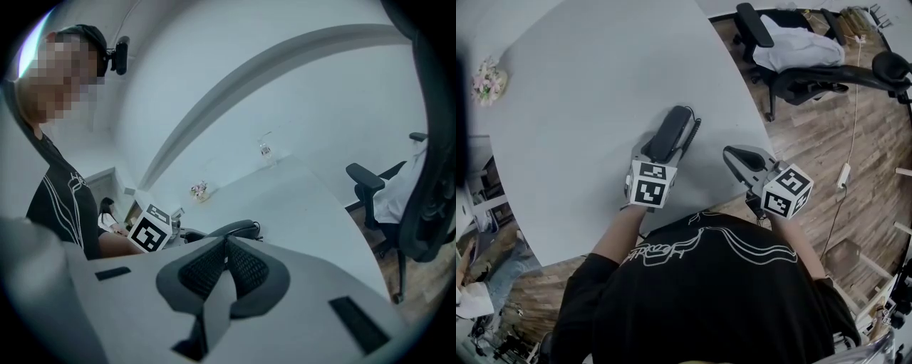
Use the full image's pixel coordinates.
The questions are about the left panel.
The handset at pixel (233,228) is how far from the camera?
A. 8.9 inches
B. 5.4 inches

A

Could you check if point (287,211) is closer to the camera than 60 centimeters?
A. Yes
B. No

A

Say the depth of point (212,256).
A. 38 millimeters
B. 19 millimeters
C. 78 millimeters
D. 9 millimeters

C

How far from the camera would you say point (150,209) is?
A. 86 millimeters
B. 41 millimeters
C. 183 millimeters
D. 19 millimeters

C

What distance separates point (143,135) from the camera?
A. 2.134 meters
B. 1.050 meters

B

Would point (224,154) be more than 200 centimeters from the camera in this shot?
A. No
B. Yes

A

